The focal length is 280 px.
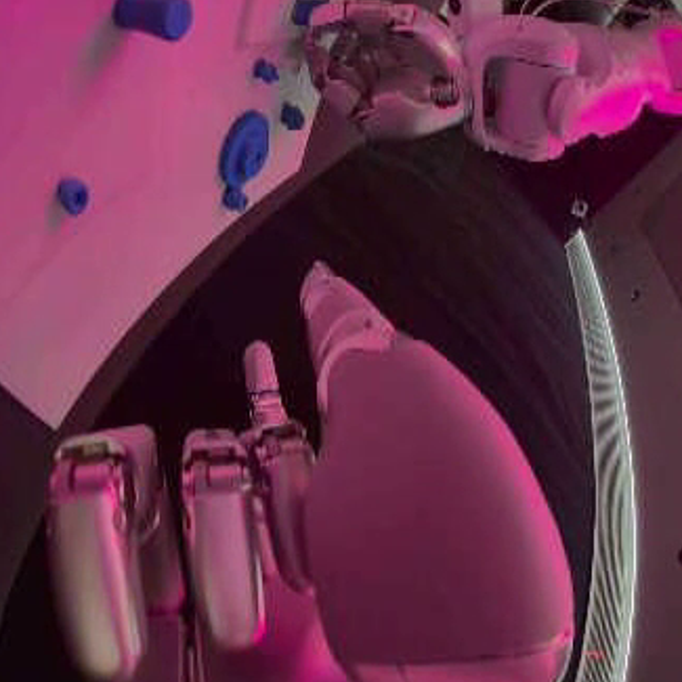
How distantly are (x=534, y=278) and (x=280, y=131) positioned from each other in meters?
1.64

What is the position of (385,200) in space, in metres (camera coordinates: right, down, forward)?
(0.173, -0.454, 1.085)

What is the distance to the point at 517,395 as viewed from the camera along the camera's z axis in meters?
1.00

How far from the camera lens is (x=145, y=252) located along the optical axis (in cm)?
19.3

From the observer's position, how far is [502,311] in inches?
45.12

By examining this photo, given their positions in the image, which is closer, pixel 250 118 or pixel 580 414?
pixel 250 118

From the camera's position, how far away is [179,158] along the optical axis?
177mm

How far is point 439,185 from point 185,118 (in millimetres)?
1400

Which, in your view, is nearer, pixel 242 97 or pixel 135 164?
pixel 135 164

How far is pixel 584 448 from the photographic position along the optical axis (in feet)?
3.61

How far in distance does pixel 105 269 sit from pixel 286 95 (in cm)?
21.7

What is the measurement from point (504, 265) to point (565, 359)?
21.94 inches

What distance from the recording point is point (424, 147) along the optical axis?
1.43m

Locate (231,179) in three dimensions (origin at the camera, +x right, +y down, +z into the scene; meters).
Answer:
(-0.100, -0.124, 0.240)

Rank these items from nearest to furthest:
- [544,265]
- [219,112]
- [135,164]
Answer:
1. [135,164]
2. [219,112]
3. [544,265]

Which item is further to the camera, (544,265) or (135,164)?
(544,265)

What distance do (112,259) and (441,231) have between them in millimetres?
1213

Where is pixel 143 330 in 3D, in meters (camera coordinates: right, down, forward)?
(-0.197, -0.016, 0.243)

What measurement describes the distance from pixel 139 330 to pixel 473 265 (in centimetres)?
124.6

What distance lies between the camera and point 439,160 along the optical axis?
1439 mm

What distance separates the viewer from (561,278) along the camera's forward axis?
5.432ft

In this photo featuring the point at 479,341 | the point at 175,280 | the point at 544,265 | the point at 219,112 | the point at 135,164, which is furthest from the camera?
the point at 544,265

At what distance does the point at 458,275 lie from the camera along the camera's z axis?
1.10m
